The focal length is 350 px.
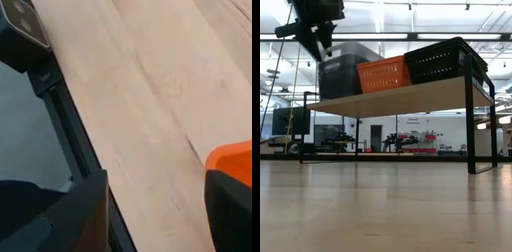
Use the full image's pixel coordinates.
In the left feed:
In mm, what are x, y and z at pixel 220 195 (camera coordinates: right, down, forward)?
(25, 18, 93)

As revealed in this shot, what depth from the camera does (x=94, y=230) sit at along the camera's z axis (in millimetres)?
75

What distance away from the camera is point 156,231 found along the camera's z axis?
0.669 ft

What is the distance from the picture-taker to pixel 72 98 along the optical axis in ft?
0.82

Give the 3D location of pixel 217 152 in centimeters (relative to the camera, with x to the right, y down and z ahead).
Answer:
(3.8, 1.1, 14.5)

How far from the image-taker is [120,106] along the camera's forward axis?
0.23m

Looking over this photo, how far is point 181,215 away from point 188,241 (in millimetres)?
14

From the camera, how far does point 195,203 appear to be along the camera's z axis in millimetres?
199

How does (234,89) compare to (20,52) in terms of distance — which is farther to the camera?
(20,52)

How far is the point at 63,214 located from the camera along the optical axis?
2.94 inches

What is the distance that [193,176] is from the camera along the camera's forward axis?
20.3 cm

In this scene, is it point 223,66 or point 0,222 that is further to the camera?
point 0,222

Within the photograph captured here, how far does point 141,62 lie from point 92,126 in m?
0.05

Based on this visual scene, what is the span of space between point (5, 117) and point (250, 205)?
1215 mm

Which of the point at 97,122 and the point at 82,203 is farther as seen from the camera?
the point at 97,122

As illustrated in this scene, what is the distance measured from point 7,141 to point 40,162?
162mm

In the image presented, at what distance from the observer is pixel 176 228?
200 mm

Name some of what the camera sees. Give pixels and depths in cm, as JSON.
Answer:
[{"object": "small black box", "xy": [9, 27], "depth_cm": 22.0}]
